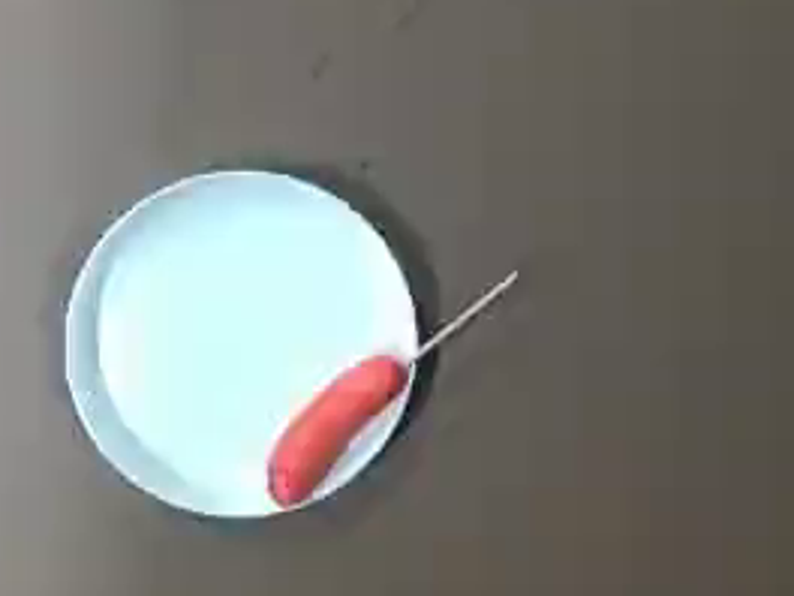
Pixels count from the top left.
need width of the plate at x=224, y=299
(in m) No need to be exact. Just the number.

0.18

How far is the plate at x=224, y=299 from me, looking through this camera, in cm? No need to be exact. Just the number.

62

